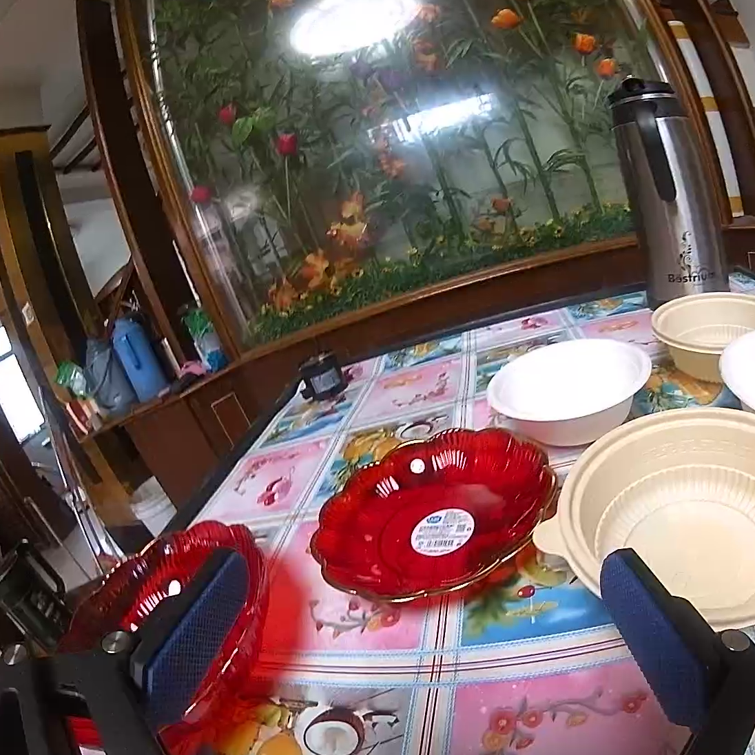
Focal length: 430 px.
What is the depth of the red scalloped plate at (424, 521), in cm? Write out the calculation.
Real size ≈ 15.4 cm
Opposite edges: (322, 571), (547, 459)
Size in the image = √((547 − 322)² + (571 − 459)²) = 251 px
Depth = focal length × real size / size in the image = 430 × 15.4 / 251 = 26.4 cm
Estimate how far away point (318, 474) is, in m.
0.40
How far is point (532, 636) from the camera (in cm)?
18.3
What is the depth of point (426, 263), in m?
1.30
